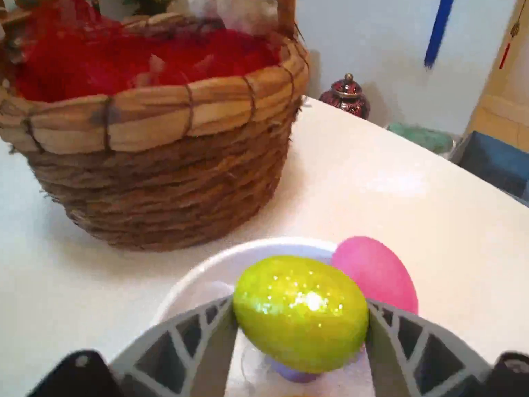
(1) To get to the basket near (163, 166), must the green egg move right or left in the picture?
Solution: left
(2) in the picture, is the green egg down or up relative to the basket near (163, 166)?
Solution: down
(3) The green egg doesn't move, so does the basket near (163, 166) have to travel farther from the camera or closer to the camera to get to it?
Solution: closer
